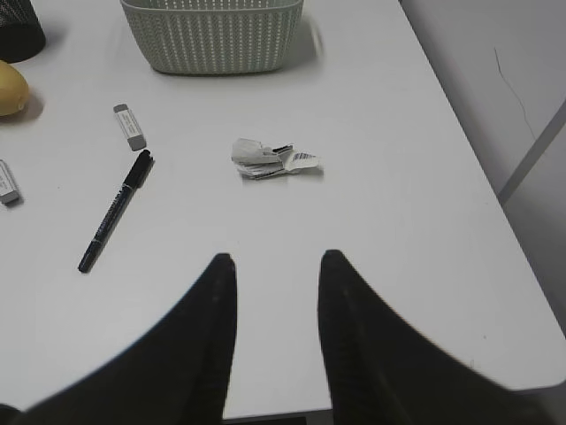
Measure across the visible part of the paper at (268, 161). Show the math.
Physical span ≈ 7.7 cm
Edges: (232, 156), (311, 167)
Span in pixels = √((311 − 232)² + (167 − 156)²) = 80 px
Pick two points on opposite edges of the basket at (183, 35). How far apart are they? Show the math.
Physical span ≈ 17.0 cm
Edges: (134, 37), (292, 37)
Span in pixels = 292 − 134 = 158 px
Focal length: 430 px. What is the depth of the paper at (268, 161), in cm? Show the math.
Depth = focal length × physical span ÷ span in pixels = 430 × 7.7 ÷ 80 = 41.4 cm
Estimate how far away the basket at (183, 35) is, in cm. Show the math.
Depth = focal length × physical span ÷ span in pixels = 430 × 17.0 ÷ 158 = 46.3 cm
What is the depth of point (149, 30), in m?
0.45
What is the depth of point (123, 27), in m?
0.56
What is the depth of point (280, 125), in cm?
46.4
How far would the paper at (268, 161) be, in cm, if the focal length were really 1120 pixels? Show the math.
Depth = focal length × physical span ÷ span in pixels = 1120 × 7.7 ÷ 80 = 107.8 cm
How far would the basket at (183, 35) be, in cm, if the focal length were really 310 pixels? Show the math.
Depth = focal length × physical span ÷ span in pixels = 310 × 17.0 ÷ 158 = 33.4 cm
